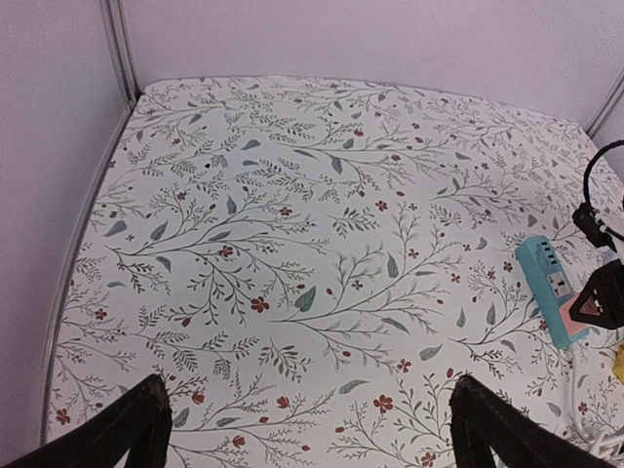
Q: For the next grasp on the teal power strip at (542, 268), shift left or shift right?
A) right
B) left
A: A) right
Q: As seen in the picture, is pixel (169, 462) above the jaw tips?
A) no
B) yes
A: A) no
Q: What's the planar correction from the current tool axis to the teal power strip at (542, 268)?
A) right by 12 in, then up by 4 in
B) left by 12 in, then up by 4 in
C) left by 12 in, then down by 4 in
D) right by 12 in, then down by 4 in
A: D) right by 12 in, then down by 4 in
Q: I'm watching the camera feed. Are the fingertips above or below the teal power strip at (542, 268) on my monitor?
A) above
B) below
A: B) below
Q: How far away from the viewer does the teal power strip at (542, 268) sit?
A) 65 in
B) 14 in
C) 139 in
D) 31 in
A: B) 14 in
